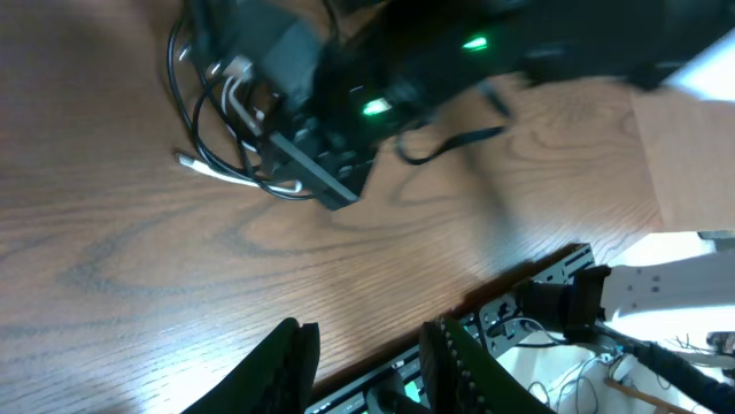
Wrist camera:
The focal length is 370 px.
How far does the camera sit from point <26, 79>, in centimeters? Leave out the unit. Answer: 27.7
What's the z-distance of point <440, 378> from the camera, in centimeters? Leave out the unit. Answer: 8.6
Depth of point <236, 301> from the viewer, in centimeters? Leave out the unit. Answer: 33.7
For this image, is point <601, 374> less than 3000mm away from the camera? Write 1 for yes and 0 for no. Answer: 1
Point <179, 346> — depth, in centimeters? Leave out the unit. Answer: 30.9
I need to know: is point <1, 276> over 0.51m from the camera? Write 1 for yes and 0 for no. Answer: 0
